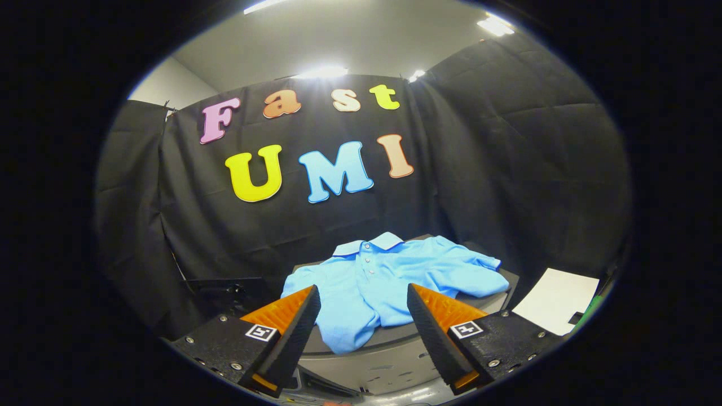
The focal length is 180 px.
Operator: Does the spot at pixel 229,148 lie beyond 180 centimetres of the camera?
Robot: no
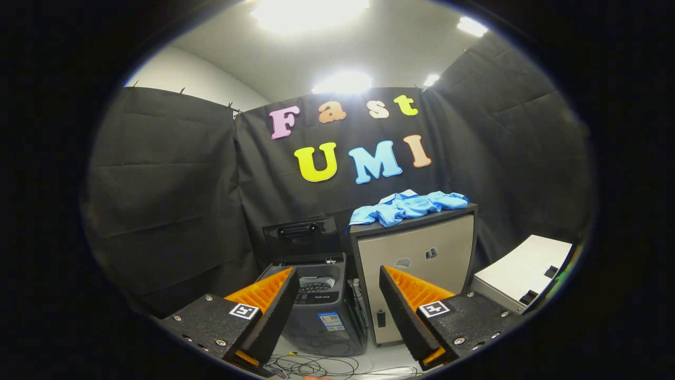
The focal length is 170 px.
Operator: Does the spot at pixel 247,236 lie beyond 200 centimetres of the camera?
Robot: no
